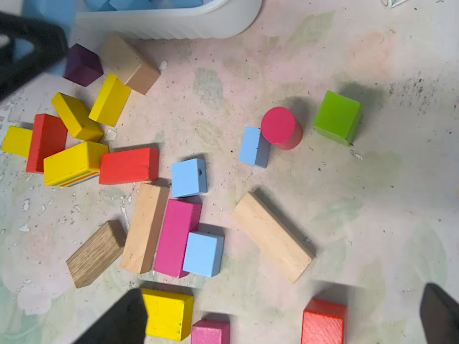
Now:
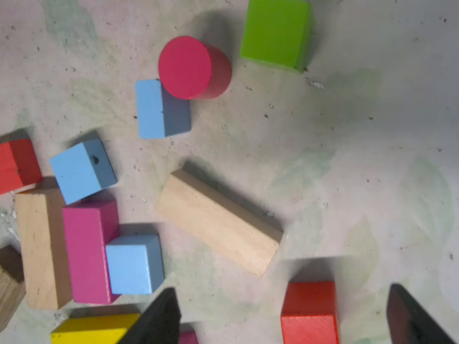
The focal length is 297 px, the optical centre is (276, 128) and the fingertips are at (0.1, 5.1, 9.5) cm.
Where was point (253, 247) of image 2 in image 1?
[292, 258]
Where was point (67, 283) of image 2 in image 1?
[152, 255]
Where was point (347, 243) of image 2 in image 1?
[361, 276]
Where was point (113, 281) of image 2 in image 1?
[185, 261]
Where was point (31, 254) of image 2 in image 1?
[136, 227]
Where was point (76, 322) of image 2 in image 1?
[146, 290]
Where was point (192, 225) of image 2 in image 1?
[253, 231]
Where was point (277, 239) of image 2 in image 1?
[310, 257]
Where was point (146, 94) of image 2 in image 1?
[249, 135]
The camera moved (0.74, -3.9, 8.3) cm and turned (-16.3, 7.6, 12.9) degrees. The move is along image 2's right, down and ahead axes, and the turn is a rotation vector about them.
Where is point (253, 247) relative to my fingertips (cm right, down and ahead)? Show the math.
Same point in image 1: (292, 258)
Lens distortion: small
Corrected for the turn = (292, 258) rotated by (16.3, -7.6, -12.9) degrees = (270, 165)
Parallax in y = 165 - 247 = -82 px
Pixels from centre = 165 - 128 = 37 px
Depth = (focal length * move down - pixels from centre * move ahead) / parallax = (297 * (-3.9) - 37 * 8.3) / (-82) = (-1158.3 - 307.1) / (-82) = -1465.4 / (-82) = 17.9 cm
Right of the camera ~ -1.4 cm
Down from the camera ~ 6.7 cm
Offset = (right, down, depth) - fingertips = (-1.4, 6.7, 17.9) - (0.1, 5.1, 9.5) = (-1.5, 1.6, 8.4) cm
Between the fingers? no
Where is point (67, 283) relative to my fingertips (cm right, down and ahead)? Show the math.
Same point in image 1: (152, 255)
Lens distortion: small
Corrected for the turn = (152, 255) rotated by (16.3, -7.6, -12.9) degrees = (139, 196)
Parallax in y = 196 - 283 = -87 px
Pixels from centre = 196 - 128 = 68 px
Depth = (focal length * move down - pixels from centre * move ahead) / parallax = (297 * (-3.9) - 68 * 8.3) / (-87) = (-1158.3 - 564.4) / (-87) = -1722.7 / (-87) = 19.8 cm
Right of the camera ~ -14.0 cm
Down from the camera ~ 9.6 cm
Offset = (right, down, depth) - fingertips = (-14.0, 9.6, 19.8) - (0.1, 5.1, 9.5) = (-14.1, 4.5, 10.3) cm
Between the fingers? no
